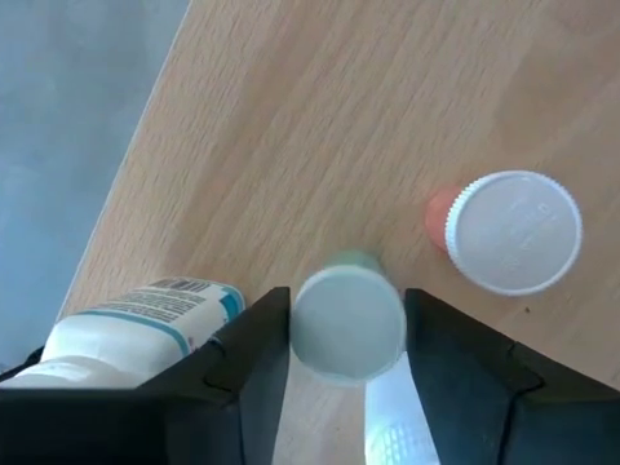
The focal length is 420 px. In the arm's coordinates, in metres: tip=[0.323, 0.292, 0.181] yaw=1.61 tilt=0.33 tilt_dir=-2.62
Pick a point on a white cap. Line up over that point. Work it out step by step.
White cap: pixel (348, 322)
Going straight down, the gripper lands at: (355, 309)
Error right in the image ≈ -0.001 m
Error up in the image ≈ 0.001 m
Image right, in the arm's axes = (cos(yaw), sin(yaw)) = (cos(1.61), sin(1.61)) = (-0.039, 0.999)
Image up, in the arm's axes = (-sin(yaw), cos(yaw)) = (-0.999, -0.039)
Move = error right × image right + error up × image up = -0.001 × (-0.039, 0.999) + 0.001 × (-0.999, -0.039) = (-0.001, -0.001) m
Target = tip + move = (0.323, 0.292) + (-0.001, -0.001) = (0.322, 0.291) m
Length of the move = √((-0.001)² + (-0.001)²) = 0.001 m
Lined up to begin with (within 0.02 m)? 0.001 < 0.02, so yes
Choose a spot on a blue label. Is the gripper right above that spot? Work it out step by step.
Blue label: pixel (146, 322)
Going straight down, the gripper lands at: (355, 309)
Error right in the image ≈ -0.052 m
Error up in the image ≈ -0.002 m
Image right, in the arm's axes = (cos(yaw), sin(yaw)) = (cos(1.61), sin(1.61)) = (-0.039, 0.999)
Image up, in the arm's axes = (-sin(yaw), cos(yaw)) = (-0.999, -0.039)
Move = error right × image right + error up × image up = -0.052 × (-0.039, 0.999) + (-0.002) × (-0.999, -0.039) = (0.004, -0.052) m
Target = tip + move = (0.323, 0.292) + (0.004, -0.052) = (0.327, 0.240) m
Length of the move = √(0.004² + (-0.052)²) = 0.052 m
Lined up (within 0.02 m)? 0.052 ≥ 0.02, so no
